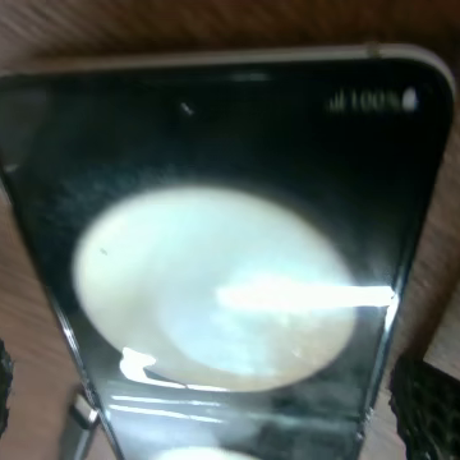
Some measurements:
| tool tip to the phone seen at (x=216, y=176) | 52 millimeters |
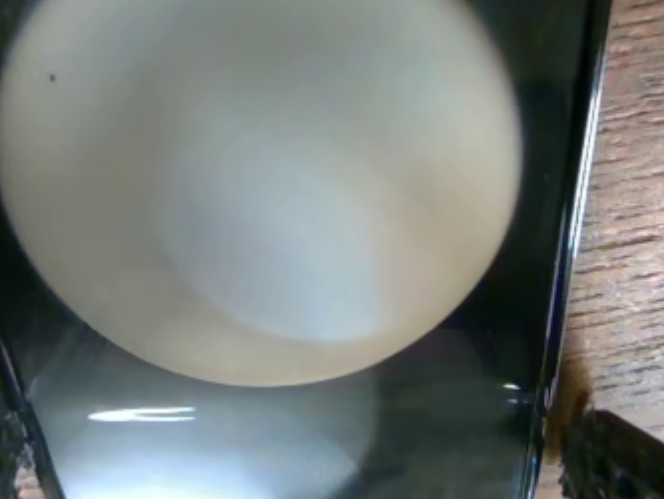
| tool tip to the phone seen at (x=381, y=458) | 13 millimeters |
